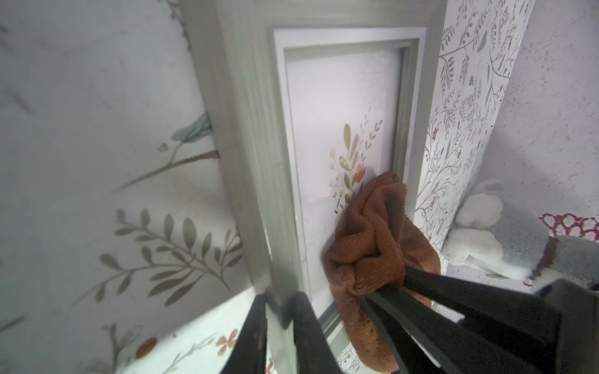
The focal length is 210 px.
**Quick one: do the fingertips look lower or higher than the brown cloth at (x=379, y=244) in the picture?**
Lower.

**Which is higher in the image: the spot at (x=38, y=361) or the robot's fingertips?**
The robot's fingertips.

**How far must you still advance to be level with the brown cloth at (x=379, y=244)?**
3.1 cm.

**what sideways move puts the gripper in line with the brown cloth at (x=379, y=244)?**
Right: 5.5 cm.

